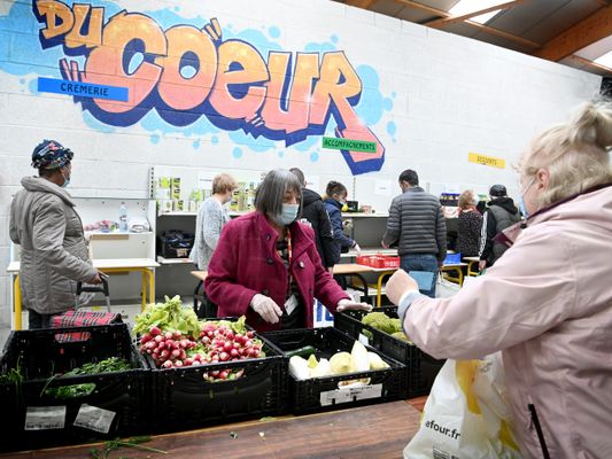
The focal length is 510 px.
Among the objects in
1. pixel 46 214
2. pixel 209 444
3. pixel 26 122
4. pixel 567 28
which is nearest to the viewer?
pixel 209 444

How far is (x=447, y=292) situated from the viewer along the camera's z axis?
685 centimetres

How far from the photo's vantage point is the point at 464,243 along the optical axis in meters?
6.88

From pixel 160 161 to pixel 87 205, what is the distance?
908 millimetres

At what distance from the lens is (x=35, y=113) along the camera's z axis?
5.13m

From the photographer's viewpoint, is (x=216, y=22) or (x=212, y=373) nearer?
(x=212, y=373)

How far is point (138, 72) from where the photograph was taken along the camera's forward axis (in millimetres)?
5537

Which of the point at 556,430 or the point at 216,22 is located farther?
the point at 216,22

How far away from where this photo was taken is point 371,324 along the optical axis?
206cm

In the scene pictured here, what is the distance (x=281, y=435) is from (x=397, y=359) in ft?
1.84

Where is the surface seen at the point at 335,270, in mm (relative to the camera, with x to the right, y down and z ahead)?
(332, 452, 5619)

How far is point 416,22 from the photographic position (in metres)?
8.17

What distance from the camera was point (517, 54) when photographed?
8.32 metres

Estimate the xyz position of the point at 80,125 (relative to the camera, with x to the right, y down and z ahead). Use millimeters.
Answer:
(-2339, -1081, 5326)

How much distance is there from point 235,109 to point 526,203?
5.18 meters

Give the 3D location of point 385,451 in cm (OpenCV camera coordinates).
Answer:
(22, 61, 139)

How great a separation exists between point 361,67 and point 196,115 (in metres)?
2.45

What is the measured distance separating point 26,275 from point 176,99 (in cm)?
332

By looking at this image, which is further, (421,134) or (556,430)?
(421,134)

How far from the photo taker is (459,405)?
1.18 m

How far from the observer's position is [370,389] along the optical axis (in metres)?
1.67

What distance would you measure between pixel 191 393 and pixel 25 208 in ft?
6.41

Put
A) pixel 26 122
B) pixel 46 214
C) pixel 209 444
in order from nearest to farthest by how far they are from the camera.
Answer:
pixel 209 444 < pixel 46 214 < pixel 26 122
